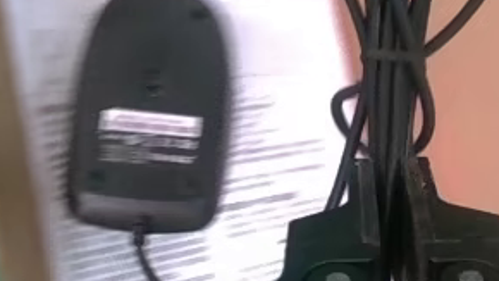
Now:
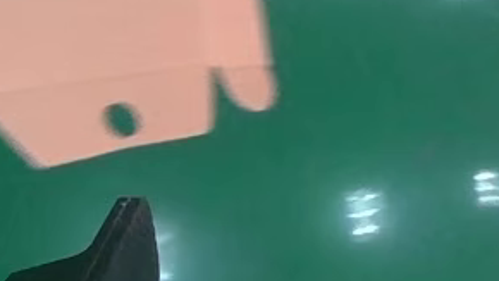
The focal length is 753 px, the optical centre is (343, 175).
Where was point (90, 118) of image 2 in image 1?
out of view
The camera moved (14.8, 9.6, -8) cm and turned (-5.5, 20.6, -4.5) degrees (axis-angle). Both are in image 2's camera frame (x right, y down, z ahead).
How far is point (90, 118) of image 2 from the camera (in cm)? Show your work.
In image 1: out of view, so can't triangulate
Depth ≈ 46.0 cm
